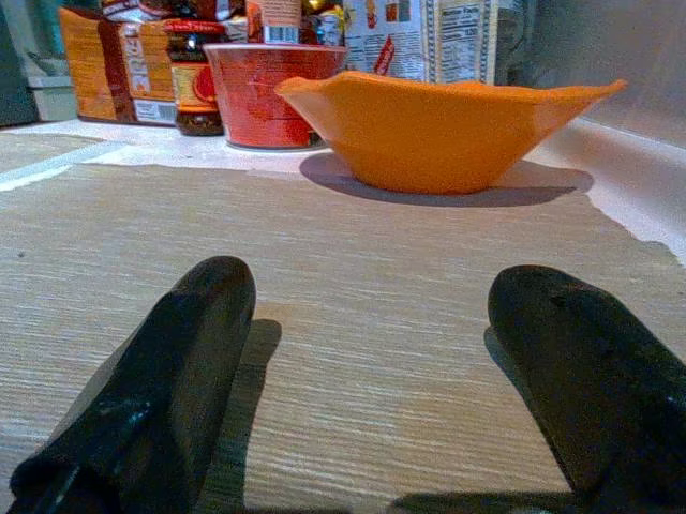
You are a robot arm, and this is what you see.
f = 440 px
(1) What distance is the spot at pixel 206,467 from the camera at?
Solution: Depth: 3 inches.
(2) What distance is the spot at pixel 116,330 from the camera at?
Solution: Depth: 5 inches.
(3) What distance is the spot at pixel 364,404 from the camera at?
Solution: Depth: 4 inches.
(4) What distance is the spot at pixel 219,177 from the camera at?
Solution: Depth: 11 inches.
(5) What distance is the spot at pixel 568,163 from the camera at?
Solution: Depth: 12 inches.
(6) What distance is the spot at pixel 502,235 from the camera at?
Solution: Depth: 8 inches.
